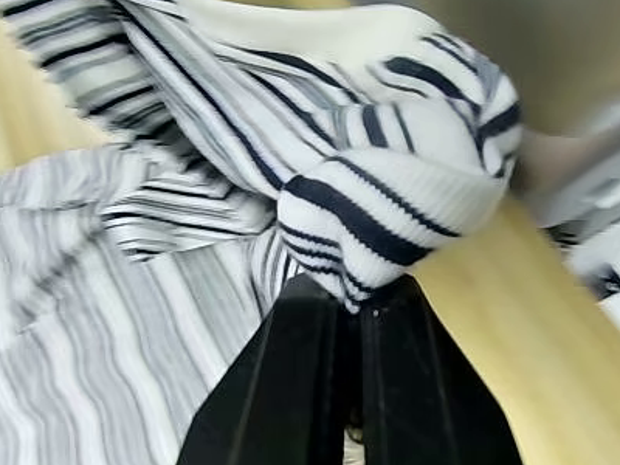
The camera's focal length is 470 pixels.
Q: Is point (383,296) nearer the camera than point (213,230), or is it the reverse?
A: point (383,296)
Q: Please compare point (437,354) and point (110,289) and say which is nearer to the camera.
A: point (437,354)
Q: Which of point (87,179) and point (493,453) is the camera farther from?
A: point (87,179)
Q: What distance separates point (437,354) from point (110,289), in millimetres? Roughly is fine. Digits only.
A: 236
